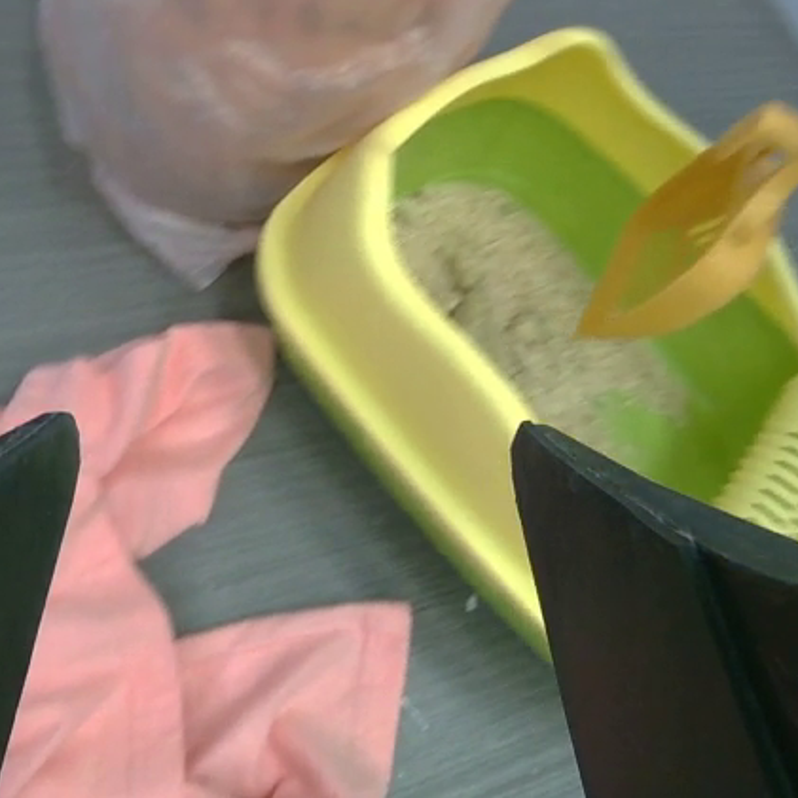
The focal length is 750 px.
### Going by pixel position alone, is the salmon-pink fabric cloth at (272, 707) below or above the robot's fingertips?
In the image, the salmon-pink fabric cloth at (272, 707) is below the robot's fingertips.

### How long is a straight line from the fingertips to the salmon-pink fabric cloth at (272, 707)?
Around 266 mm, I'd say.

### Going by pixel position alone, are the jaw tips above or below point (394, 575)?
The jaw tips appear above point (394, 575) in the 2D image.

